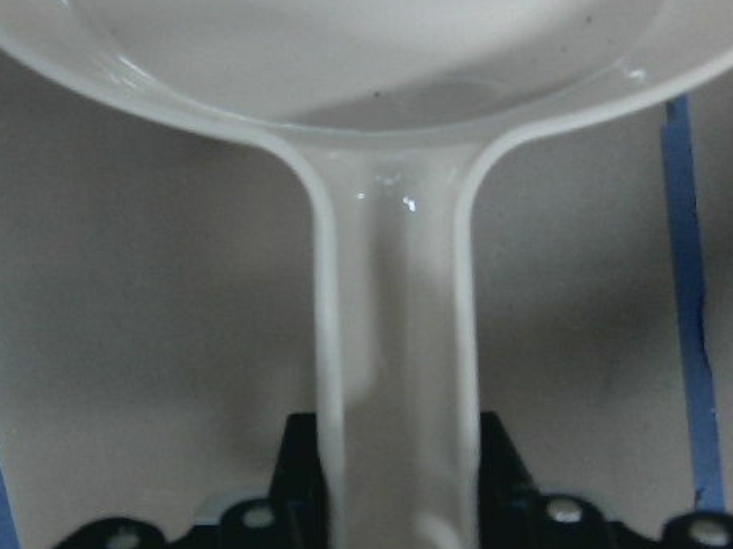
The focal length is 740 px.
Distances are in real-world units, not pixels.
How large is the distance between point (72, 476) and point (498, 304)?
0.494 feet

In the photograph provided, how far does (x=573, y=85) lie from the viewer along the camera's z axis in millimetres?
194

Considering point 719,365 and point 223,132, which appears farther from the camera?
point 719,365

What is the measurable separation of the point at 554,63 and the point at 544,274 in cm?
7.7

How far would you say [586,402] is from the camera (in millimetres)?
250

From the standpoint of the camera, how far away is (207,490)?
23.9 cm

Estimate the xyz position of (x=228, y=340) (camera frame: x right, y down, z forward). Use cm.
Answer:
(-4.5, 2.1, 24.0)

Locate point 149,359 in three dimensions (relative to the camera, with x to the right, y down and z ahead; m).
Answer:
(-0.071, 0.028, 0.237)

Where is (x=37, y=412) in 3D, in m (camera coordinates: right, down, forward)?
(-0.107, 0.045, 0.234)

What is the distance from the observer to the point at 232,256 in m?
0.240

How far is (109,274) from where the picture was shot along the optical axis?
0.237m

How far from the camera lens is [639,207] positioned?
25.2 centimetres

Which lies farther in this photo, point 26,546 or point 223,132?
point 26,546

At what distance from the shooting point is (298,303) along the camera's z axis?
242 millimetres

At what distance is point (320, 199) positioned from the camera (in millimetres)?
144

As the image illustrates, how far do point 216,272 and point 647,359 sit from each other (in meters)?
0.146

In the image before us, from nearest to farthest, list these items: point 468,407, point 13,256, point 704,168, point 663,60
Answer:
point 468,407
point 663,60
point 13,256
point 704,168

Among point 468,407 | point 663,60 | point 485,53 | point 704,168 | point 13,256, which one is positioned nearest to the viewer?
point 468,407

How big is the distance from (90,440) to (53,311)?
1.72 inches

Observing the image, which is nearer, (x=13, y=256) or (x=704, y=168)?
(x=13, y=256)

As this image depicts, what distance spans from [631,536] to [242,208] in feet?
0.540

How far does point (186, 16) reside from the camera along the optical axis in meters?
0.192
